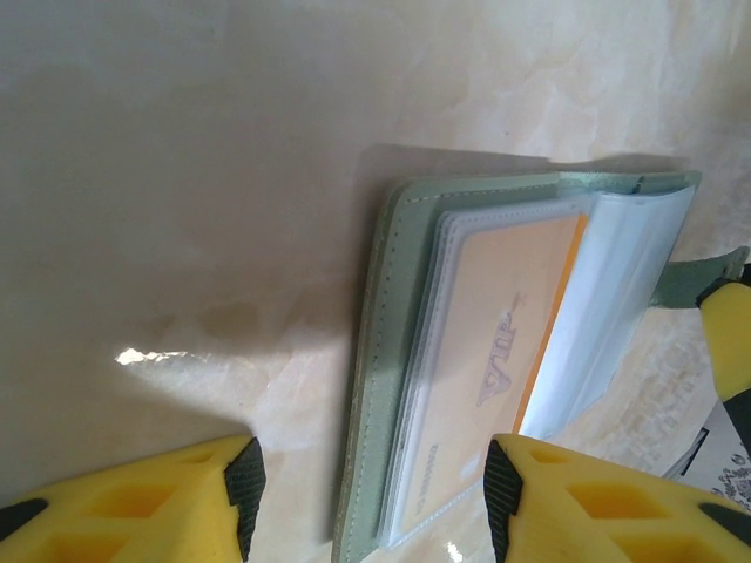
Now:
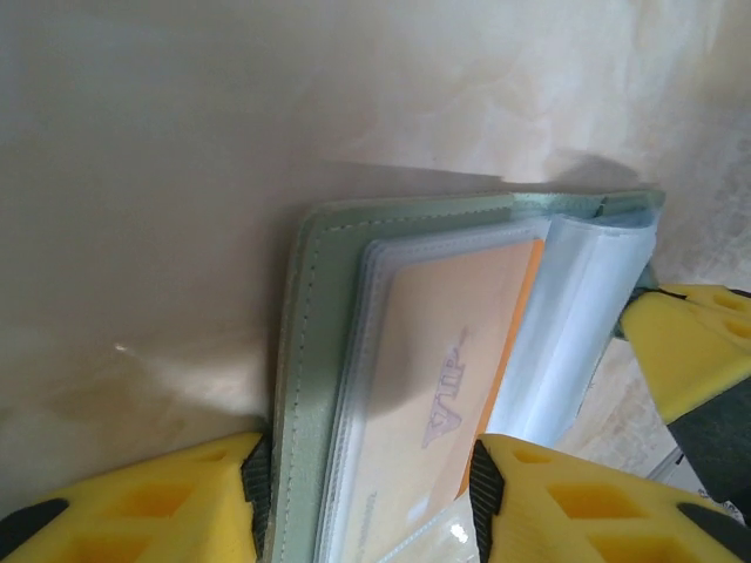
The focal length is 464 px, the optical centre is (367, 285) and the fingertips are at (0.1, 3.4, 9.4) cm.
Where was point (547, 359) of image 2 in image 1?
[585, 333]
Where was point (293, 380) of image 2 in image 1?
[375, 335]
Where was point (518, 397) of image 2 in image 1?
[558, 363]
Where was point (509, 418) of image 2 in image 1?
[551, 385]
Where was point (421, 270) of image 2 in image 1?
[483, 239]
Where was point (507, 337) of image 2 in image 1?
[553, 304]
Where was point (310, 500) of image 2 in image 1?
[381, 449]
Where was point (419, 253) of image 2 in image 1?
[482, 224]
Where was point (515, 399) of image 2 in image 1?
[556, 365]
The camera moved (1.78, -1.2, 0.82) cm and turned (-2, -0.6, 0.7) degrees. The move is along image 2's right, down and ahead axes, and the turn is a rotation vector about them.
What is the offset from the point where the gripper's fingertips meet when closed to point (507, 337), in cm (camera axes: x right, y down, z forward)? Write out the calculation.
In image 1: (553, 304)
Lens distortion: small
Without the rotation = (553, 304) rotated by (2, 0.6, -0.7) degrees = (559, 286)
Disparity in x = 559 - 507 = 52 px
Pixels from centre = 559 - 367 = 192 px
Depth = (focal length × move right - pixels from centre × move ahead) / disparity = (464 × 1.78 - 192 × 0.82) / 52 = (825.92 - 157.44) / 52 = 668.48 / 52 = 12.9 cm
Right of the camera = (x - centre x) × depth / focal length = (507 - 367) × 12.9 / 464 = 3.9 cm
Down from the camera = (y - centre y) × depth / focal length = (337 - 285) × 12.9 / 464 = 1.4 cm
Offset = (right, down, depth) - fingertips = (3.9, 1.4, 12.9) - (0.1, 3.4, 9.4) = (3.8, -2.0, 3.5) cm
Between the fingers? no
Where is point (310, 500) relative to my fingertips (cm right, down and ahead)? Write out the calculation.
In image 1: (381, 449)
Lens distortion: small
Without the rotation = (381, 449) rotated by (2, 0.6, -0.7) degrees = (388, 431)
Disparity in x = 388 - 310 = 78 px
Pixels from centre = 388 - 367 = 21 px
Depth = (focal length × move right - pixels from centre × move ahead) / disparity = (464 × 1.78 - 21 × 0.82) / 78 = (825.92 - 17.22) / 78 = 808.7 / 78 = 10.4 cm
Right of the camera = (x - centre x) × depth / focal length = (310 - 367) × 10.4 / 464 = -1.3 cm
Down from the camera = (y - centre y) × depth / focal length = (500 - 285) × 10.4 / 464 = 4.8 cm
Offset = (right, down, depth) - fingertips = (-1.3, 4.8, 10.4) - (0.1, 3.4, 9.4) = (-1.4, 1.4, 1.0) cm
Between the fingers? maybe
